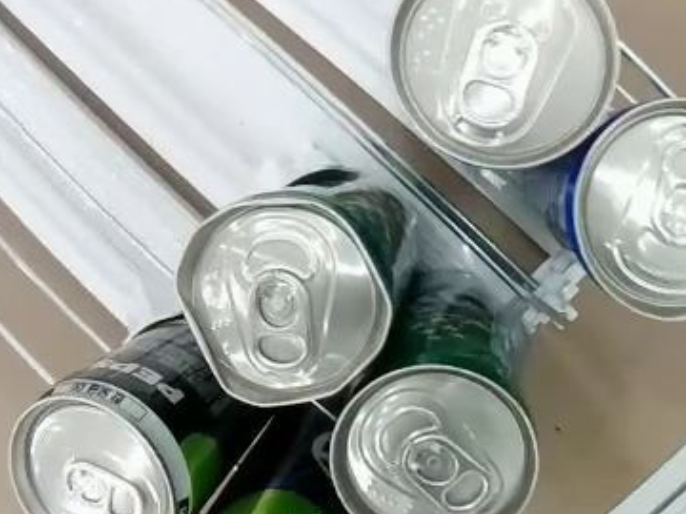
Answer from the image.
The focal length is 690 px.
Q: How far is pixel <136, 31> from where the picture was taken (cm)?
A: roughly 30.1cm
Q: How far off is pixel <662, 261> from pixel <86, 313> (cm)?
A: roughly 27.7cm
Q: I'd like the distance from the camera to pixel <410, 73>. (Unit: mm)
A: roughly 152mm
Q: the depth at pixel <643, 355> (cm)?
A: roughly 28.7cm
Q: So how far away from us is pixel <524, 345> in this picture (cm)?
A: roughly 29.5cm
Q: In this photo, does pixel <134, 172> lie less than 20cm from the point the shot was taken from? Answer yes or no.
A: no
